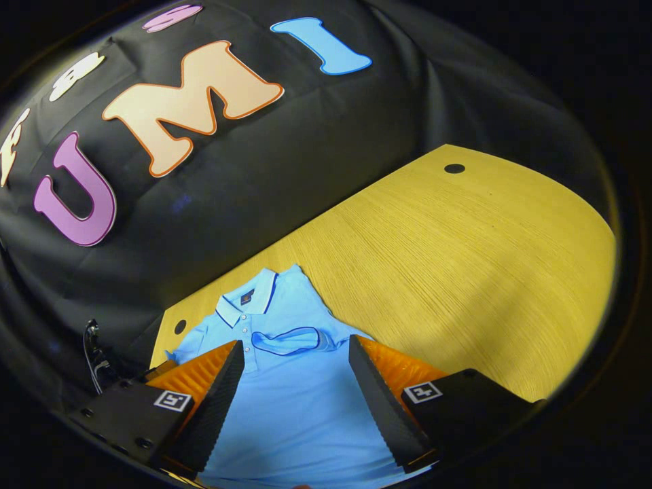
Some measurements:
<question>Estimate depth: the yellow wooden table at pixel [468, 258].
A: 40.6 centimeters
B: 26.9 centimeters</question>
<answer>B</answer>
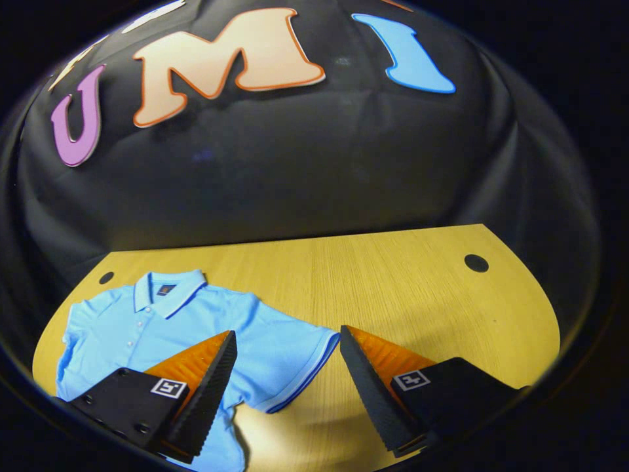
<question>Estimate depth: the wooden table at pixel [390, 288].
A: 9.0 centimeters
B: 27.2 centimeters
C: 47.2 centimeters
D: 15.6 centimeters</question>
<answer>B</answer>
